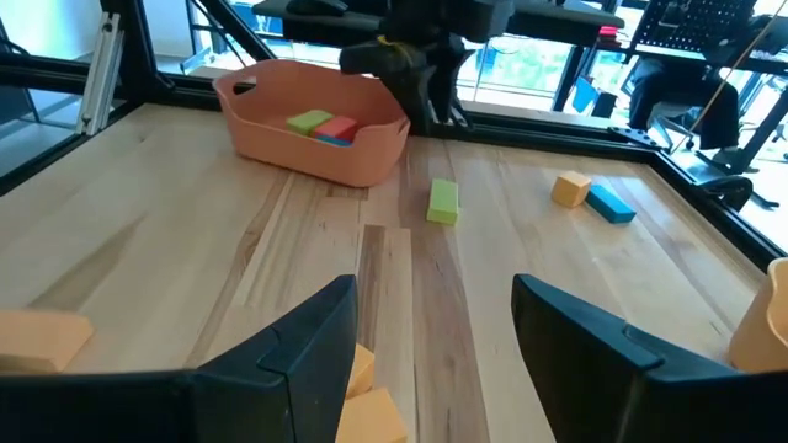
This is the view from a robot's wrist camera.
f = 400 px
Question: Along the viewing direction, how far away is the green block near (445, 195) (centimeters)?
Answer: Along the camera's viewing axis, the green block near (445, 195) is 41.8 cm out.

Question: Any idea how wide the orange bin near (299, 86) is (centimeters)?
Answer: The true width of the orange bin near (299, 86) is 20.1 cm.

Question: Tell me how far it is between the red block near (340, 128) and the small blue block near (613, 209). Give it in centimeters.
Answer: The actual distance between the red block near (340, 128) and the small blue block near (613, 209) is close to 32.2 cm.

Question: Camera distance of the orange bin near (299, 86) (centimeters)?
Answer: The camera sees the orange bin near (299, 86) at a depth of 50.3 cm.

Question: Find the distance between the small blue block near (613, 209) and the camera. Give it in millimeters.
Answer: The camera sees the small blue block near (613, 209) at a depth of 443 mm.

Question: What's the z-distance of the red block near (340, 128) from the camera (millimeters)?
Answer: The depth of the red block near (340, 128) is 468 mm.

